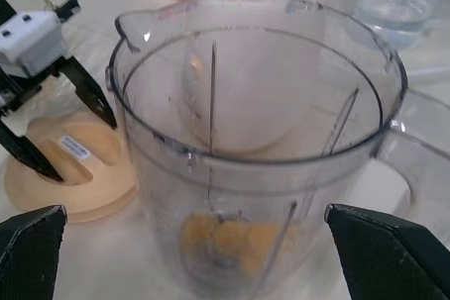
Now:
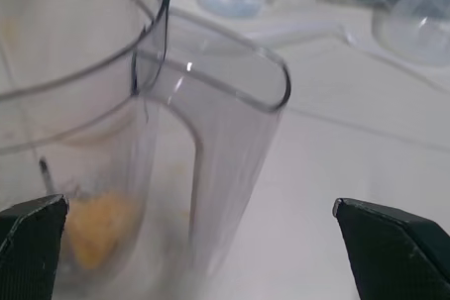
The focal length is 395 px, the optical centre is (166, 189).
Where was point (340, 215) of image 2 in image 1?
on the gripper
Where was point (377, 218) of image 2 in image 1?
on the gripper
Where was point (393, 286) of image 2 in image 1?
on the gripper
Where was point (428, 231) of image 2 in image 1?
on the gripper
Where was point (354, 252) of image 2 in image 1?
on the gripper
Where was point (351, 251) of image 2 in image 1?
on the gripper
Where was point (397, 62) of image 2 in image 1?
out of view
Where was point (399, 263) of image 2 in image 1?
on the gripper
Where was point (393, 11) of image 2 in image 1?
out of view
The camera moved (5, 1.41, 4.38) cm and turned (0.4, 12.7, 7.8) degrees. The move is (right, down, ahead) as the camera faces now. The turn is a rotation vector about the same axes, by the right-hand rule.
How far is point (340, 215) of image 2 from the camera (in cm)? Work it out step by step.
Same point in image 1: it moves with the camera, so can't triangulate
Depth ≈ 9.7 cm
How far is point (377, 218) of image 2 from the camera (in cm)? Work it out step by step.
Same point in image 1: it moves with the camera, so can't triangulate
Depth ≈ 8.2 cm
